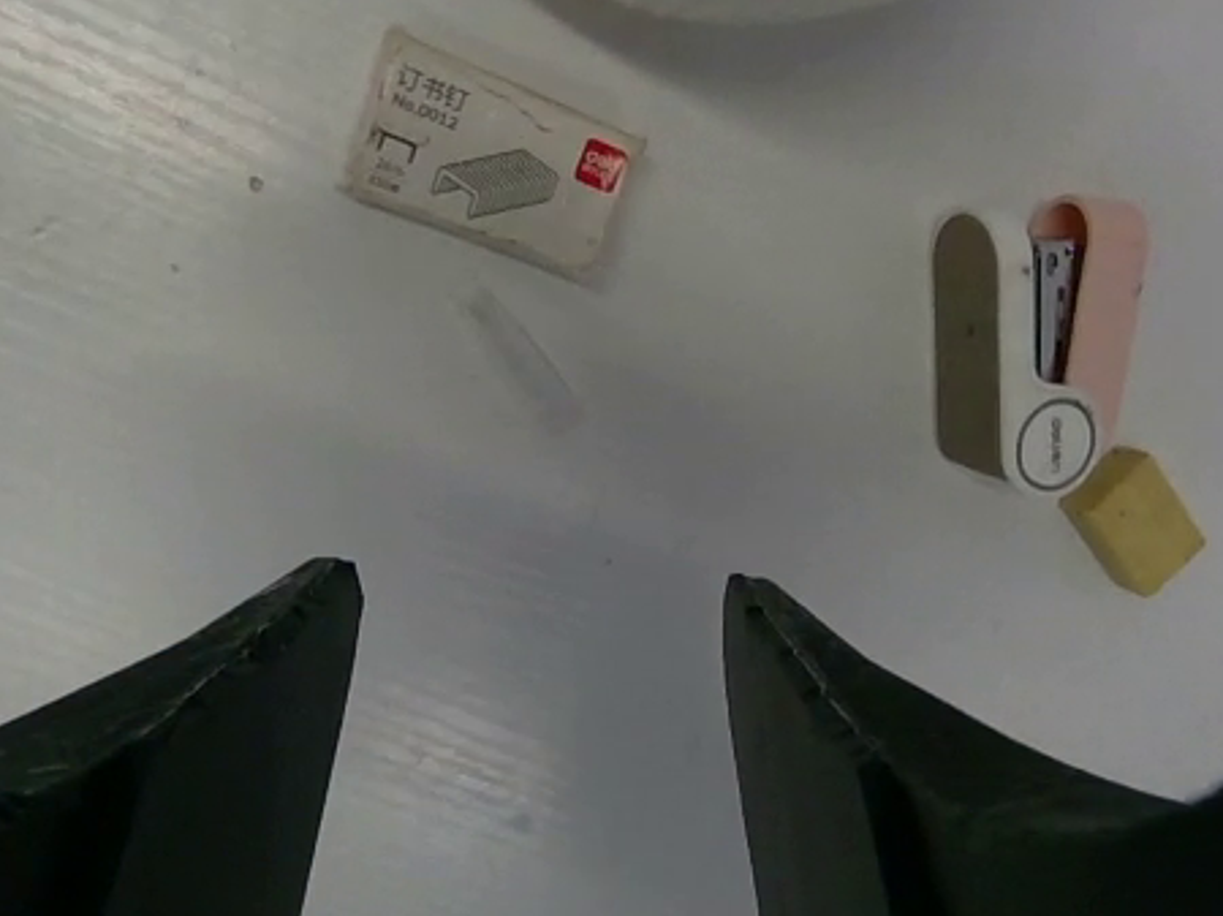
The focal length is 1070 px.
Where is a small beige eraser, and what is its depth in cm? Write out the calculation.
Location: (1129, 512)
Endpoints: (1094, 550), (1174, 494)
Apparent size = √((1174 − 1094)² + (550 − 494)²) = 98 px
Real size ≈ 2.4 cm
Distance from the camera = focal length × real size / apparent size = 1070 × 2.4 / 98 = 26.2 cm
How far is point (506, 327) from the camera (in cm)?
22.5
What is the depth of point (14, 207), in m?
0.20
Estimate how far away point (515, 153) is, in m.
0.20
